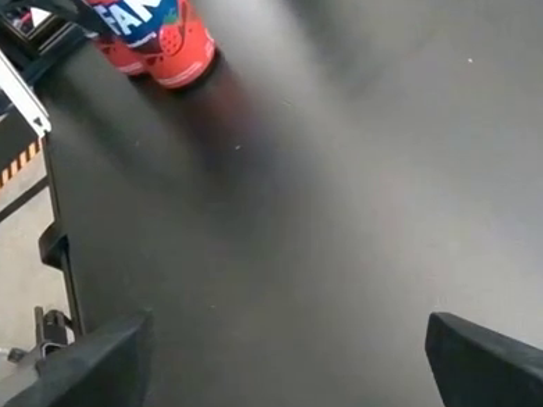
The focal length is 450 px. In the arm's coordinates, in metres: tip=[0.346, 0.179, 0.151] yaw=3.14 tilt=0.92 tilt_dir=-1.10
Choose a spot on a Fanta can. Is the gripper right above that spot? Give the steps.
Fanta can: at (154, 21)
Where the gripper would land: (424, 392)
Error right in the picture ≈ -0.145 m
Error up in the picture ≈ 0.281 m
Picture right, in the arm's axes = (cos(yaw), sin(yaw)) = (cos(3.14), sin(3.14)) = (-1.000, 0.002)
Picture up, in the arm's axes = (-sin(yaw), cos(yaw)) = (-0.002, -1.000)
Move = error right · picture right + error up · picture up = -0.145 · (-1.000, 0.002) + 0.281 · (-0.002, -1.000) = (0.144, -0.281) m
Goal = tip + move = (0.346, 0.179) + (0.144, -0.281) = (0.490, -0.102) m
Distance to move = √(0.144² + (-0.281)²) = 0.316 m
Lined up (within 0.02 m)? 0.316 ≥ 0.02, so no
